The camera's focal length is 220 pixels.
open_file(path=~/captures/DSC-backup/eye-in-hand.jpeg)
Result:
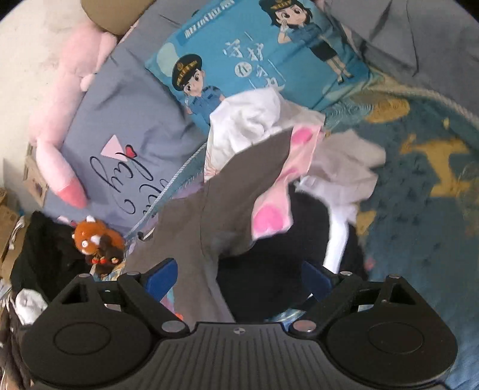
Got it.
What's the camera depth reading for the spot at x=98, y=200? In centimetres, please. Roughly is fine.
75 cm

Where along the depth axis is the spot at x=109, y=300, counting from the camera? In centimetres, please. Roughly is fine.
7 cm

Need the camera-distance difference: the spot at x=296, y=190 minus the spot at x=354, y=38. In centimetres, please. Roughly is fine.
-10 cm

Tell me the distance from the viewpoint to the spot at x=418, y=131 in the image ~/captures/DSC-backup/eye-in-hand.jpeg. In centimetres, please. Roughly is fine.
21 cm

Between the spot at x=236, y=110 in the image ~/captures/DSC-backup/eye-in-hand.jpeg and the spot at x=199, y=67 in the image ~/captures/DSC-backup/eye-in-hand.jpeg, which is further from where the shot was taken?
The spot at x=199, y=67 in the image ~/captures/DSC-backup/eye-in-hand.jpeg

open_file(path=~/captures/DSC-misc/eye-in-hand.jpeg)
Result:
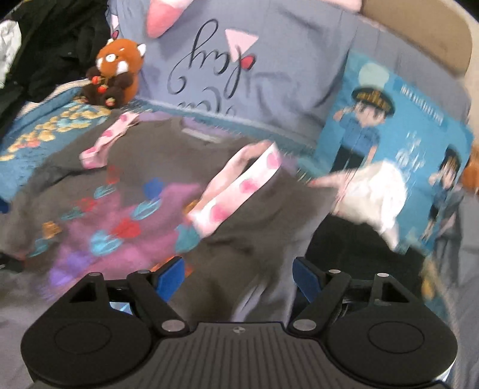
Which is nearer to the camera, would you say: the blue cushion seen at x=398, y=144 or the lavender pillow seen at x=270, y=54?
The blue cushion

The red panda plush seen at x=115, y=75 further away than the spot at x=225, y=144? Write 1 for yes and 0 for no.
1

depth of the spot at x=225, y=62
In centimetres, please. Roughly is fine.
52 cm

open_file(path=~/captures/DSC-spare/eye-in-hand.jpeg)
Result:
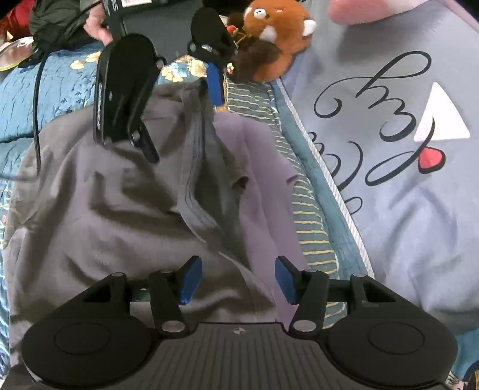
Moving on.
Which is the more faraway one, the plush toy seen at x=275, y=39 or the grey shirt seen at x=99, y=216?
The plush toy

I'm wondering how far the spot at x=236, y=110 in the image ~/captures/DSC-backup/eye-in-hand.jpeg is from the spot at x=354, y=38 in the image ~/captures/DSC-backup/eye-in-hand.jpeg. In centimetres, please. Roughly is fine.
28 cm

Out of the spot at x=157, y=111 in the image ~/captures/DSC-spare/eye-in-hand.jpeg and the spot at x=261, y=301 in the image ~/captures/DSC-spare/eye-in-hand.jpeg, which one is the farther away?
The spot at x=157, y=111 in the image ~/captures/DSC-spare/eye-in-hand.jpeg

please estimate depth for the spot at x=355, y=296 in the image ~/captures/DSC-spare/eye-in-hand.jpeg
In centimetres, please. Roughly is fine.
7 cm

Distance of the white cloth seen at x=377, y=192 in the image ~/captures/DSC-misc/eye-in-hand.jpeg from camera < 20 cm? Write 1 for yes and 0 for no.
0

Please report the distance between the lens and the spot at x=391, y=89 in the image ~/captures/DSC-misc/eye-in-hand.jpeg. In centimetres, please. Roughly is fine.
36 cm

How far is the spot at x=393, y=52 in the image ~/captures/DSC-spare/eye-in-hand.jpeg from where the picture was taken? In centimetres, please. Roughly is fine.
26 cm

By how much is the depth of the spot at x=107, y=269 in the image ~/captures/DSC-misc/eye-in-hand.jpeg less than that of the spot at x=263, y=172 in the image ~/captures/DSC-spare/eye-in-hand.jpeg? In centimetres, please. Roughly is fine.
9 cm

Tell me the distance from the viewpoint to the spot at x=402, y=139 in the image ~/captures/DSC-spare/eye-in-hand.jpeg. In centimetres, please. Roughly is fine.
27 cm

